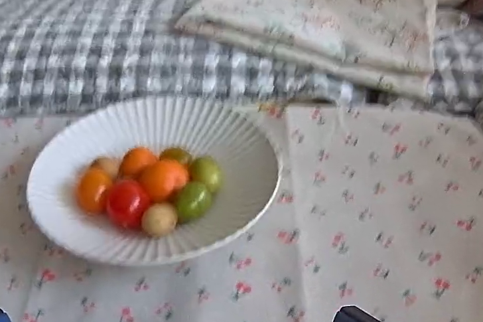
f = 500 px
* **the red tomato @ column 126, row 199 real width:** 3.3 cm.
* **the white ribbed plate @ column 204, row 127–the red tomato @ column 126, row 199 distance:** 12.6 cm.
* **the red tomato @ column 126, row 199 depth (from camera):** 38.5 cm.
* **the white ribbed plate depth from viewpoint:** 46.9 cm.
